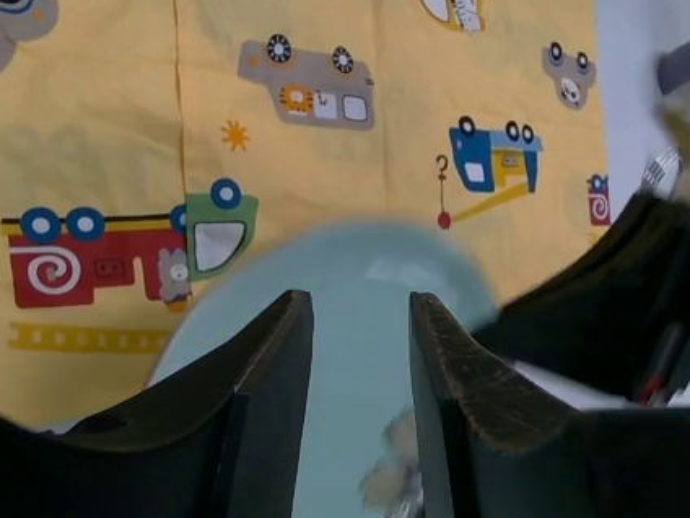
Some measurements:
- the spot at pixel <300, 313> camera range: 13 cm.
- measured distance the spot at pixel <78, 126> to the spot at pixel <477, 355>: 30 cm.
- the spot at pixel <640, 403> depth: 31 cm.
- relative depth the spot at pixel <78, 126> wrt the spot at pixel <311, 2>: -8 cm.
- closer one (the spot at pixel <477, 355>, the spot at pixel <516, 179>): The spot at pixel <477, 355>.
